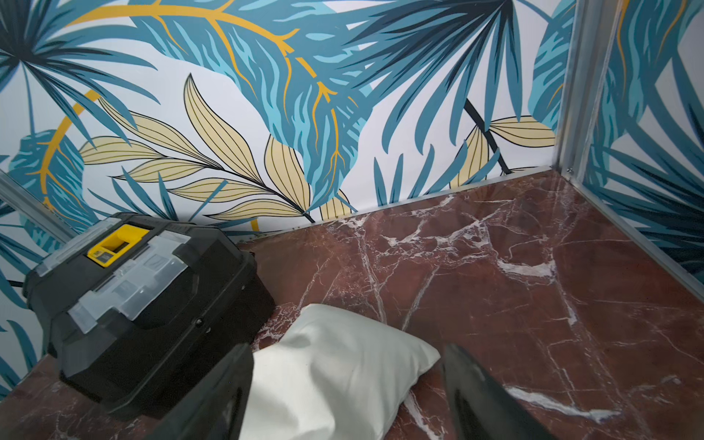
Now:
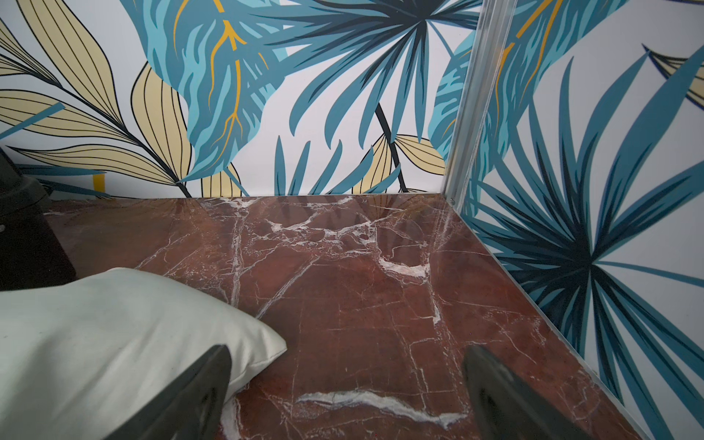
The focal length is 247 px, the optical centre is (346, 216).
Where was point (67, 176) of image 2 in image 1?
[236, 225]
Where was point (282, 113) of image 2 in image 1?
[375, 137]
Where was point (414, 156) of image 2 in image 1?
[515, 136]
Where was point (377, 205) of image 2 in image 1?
[481, 199]
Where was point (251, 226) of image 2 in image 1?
[372, 244]
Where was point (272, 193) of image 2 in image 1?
[376, 204]
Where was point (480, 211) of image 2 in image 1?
[611, 181]
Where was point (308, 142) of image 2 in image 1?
[401, 155]
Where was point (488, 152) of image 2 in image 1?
[615, 115]
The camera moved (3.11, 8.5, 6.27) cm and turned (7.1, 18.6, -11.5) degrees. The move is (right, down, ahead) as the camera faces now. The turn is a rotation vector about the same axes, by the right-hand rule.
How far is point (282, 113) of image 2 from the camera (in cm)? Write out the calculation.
Match in image 1: (375, 137)
Lens distortion: small
With the camera's turn undone = (375, 137) rotated by (-7.1, -18.6, 11.5) degrees = (307, 168)
Parallax in y = 168 − 113 = 55 px
Pixels from centre = 168 − 216 = -48 px
Depth = (focal length × move down − pixels from centre × move ahead) / parallax = (247 × 8.5 − (-48) × 6.27) / 55 = (2099.5 − (-300.96)) / 55 = 2400.46 / 55 = 43.6 cm
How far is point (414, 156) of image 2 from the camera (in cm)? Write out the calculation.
Match in image 1: (515, 136)
Lens distortion: small
With the camera's turn undone = (515, 136) rotated by (-7.1, -18.6, 11.5) degrees = (421, 200)
Parallax in y = 200 − 156 = 44 px
Pixels from centre = 200 − 216 = -16 px
Depth = (focal length × move down − pixels from centre × move ahead) / parallax = (247 × 8.5 − (-16) × 6.27) / 44 = (2099.5 − (-100.32)) / 44 = 2199.82 / 44 = 50.0 cm
